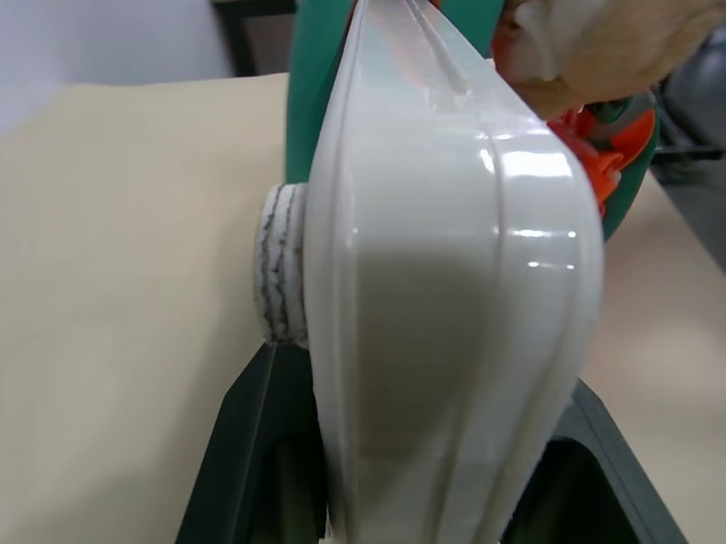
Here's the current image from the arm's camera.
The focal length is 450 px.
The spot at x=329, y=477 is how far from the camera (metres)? 0.061 m
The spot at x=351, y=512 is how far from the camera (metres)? 0.060 m
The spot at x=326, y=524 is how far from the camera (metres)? 0.064 m
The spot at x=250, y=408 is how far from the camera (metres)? 0.062 m
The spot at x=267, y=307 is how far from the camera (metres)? 0.058 m
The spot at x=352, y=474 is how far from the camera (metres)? 0.057 m
